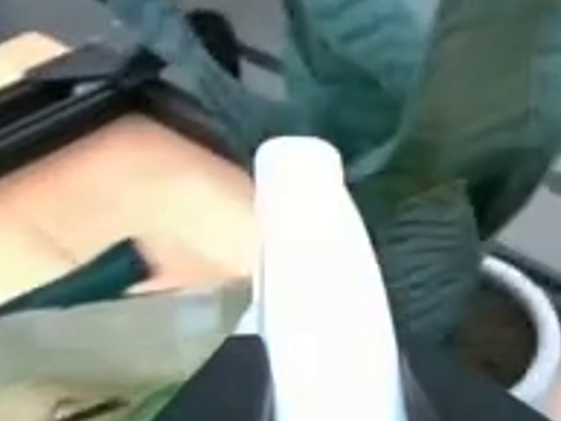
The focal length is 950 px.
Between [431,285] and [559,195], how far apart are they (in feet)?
5.479

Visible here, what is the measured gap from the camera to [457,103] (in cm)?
21.7

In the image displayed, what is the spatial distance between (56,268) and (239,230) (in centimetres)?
9.8

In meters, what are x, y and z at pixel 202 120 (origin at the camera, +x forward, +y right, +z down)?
(0.572, -0.049, -0.055)

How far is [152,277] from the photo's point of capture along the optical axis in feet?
1.558

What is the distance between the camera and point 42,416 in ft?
0.871

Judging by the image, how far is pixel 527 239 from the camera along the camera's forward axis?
1773 millimetres

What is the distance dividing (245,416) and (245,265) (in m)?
0.395

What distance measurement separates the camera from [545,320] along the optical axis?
1.035ft

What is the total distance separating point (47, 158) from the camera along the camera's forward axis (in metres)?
0.584

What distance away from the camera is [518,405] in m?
0.087

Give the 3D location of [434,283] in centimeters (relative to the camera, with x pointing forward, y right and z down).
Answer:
(27.5, 4.4, 2.1)

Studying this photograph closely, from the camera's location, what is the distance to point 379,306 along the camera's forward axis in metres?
0.110

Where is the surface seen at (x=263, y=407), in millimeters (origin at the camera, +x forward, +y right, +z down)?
(86, -2, 18)

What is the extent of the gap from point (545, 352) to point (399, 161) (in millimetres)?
110

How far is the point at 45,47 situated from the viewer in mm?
721
